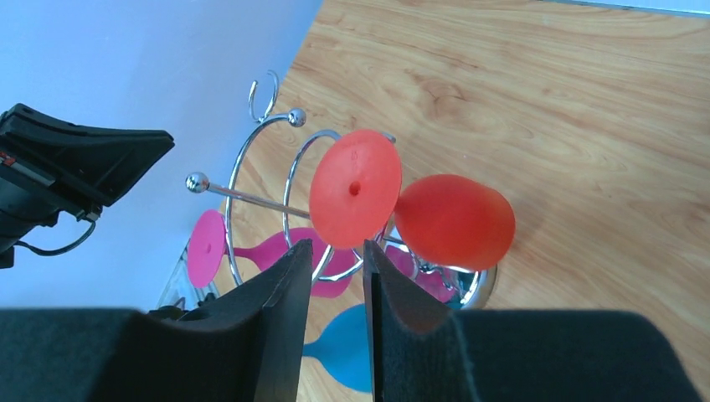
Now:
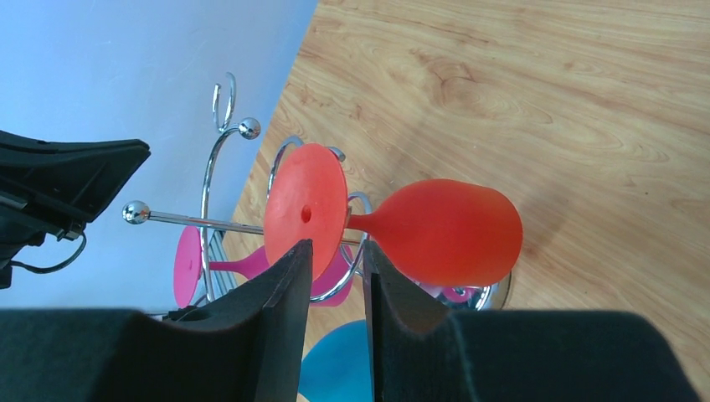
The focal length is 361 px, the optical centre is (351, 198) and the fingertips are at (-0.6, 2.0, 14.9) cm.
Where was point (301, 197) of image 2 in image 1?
[351, 174]
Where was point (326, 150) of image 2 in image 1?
[377, 135]
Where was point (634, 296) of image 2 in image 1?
[601, 280]
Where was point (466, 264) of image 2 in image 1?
[470, 249]
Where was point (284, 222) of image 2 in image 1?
[331, 196]
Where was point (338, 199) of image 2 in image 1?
[393, 174]
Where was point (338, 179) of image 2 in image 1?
[393, 158]
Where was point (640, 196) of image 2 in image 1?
[605, 198]
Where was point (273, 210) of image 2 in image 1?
[318, 187]
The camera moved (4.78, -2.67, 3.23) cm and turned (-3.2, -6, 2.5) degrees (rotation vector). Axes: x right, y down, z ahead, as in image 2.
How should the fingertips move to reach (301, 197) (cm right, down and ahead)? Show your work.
Same point in image 1: (351, 174)
Lens distortion: small
Without the rotation = (351, 174) rotated by (3.2, 6, -2.5) degrees = (388, 153)
Parallax in x = 388 − 301 = 87 px
Pixels from centre = 388 − 351 = 37 px
Depth = (focal length × move right − pixels from centre × move ahead) / parallax = (361 × 4.78 − 37 × 3.23) / 87 = (1725.58 − 119.51) / 87 = 1606.07 / 87 = 18.5 cm
Right of the camera = (x − centre x) × depth / focal length = (301 − 351) × 18.5 / 361 = -2.6 cm
Down from the camera = (y − centre y) × depth / focal length = (197 − 198) × 18.5 / 361 = -0.1 cm
Offset = (right, down, depth) − fingertips = (-2.6, -0.1, 18.5) − (-0.6, 2.0, 14.9) = (-2.0, -2.1, 3.6) cm
Would the fingertips close on that exact spot? no
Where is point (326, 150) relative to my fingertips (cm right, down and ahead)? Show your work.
Same point in image 1: (377, 135)
Lens distortion: small
Without the rotation = (377, 135) rotated by (3.2, 6, -2.5) degrees = (413, 111)
Parallax in x = 413 − 326 = 87 px
Pixels from centre = 413 − 351 = 62 px
Depth = (focal length × move right − pixels from centre × move ahead) / parallax = (361 × 4.78 − 62 × 3.23) / 87 = (1725.58 − 200.26) / 87 = 1525.32 / 87 = 17.5 cm
Right of the camera = (x − centre x) × depth / focal length = (326 − 351) × 17.5 / 361 = -1.2 cm
Down from the camera = (y − centre y) × depth / focal length = (150 − 198) × 17.5 / 361 = -2.3 cm
Offset = (right, down, depth) − fingertips = (-1.2, -2.3, 17.5) − (-0.6, 2.0, 14.9) = (-0.6, -4.3, 2.6) cm
Would the fingertips close on that exact spot? no
